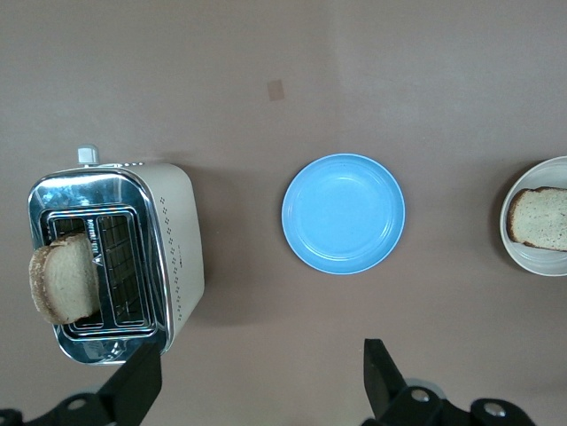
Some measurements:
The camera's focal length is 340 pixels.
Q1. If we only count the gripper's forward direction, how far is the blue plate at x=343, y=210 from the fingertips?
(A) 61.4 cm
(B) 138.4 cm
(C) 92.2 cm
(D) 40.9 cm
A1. (D)

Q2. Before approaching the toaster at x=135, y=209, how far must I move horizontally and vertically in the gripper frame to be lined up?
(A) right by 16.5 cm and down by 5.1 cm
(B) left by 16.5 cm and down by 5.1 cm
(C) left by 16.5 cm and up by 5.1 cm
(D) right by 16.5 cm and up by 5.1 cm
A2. (C)

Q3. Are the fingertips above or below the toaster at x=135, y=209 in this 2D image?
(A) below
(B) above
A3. (A)

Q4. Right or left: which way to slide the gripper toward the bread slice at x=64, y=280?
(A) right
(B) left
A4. (B)

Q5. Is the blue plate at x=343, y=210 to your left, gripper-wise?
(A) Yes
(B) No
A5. (B)

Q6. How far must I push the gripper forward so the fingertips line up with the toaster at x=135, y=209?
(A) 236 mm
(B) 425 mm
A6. (A)

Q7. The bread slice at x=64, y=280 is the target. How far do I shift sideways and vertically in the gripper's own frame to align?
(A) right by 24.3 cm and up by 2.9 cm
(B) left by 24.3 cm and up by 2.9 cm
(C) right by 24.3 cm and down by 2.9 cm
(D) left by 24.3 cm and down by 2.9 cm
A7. (D)

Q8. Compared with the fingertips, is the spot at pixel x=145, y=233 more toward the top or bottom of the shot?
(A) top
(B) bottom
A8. (A)

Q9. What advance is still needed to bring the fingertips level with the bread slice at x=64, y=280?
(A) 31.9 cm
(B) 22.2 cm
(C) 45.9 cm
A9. (B)

